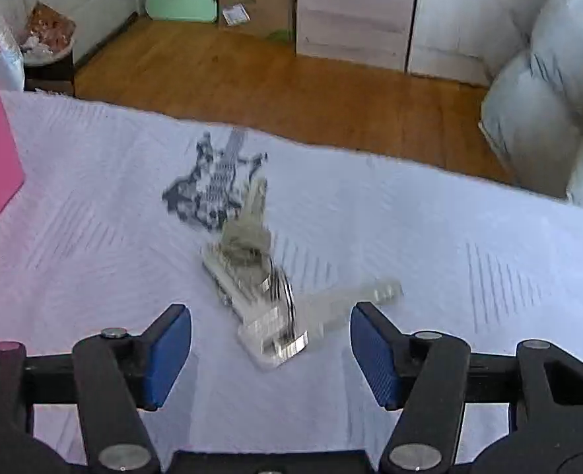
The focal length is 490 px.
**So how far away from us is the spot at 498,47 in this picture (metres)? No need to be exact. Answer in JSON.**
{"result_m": 1.07}

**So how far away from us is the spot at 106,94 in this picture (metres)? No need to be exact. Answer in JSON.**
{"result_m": 1.67}

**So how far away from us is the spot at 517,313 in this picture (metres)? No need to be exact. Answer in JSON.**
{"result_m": 0.20}

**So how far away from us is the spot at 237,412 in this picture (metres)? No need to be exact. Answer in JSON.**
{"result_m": 0.17}

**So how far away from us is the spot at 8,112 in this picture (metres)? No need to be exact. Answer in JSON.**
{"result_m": 0.29}

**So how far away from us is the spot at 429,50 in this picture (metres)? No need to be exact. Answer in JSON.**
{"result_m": 1.73}

